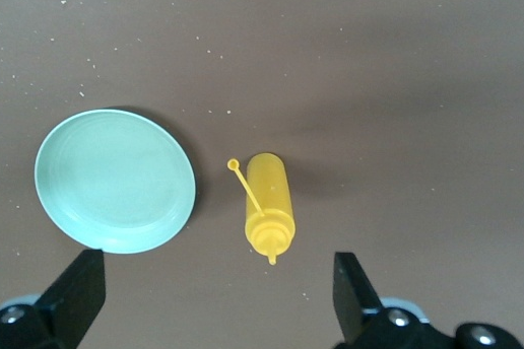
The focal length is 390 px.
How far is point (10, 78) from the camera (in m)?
0.472
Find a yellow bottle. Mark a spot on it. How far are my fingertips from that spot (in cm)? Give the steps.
Where the fingertips would meet: at (223, 260), depth ~ 16.4 cm
Yellow bottle: at (270, 227), depth ~ 36.0 cm
Forward = object depth - fingertip depth = 36.0 - 16.4 = 19.6 cm
Right of the fingertips ~ 3.0 cm
Down from the fingertips ~ 4.1 cm
Total distance = sqrt(forward**2 + right**2 + down**2) = sqrt(19.6**2 + 3.0**2 + 4.1**2) = 20.2 cm
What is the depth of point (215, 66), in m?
0.466
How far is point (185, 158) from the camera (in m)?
0.477
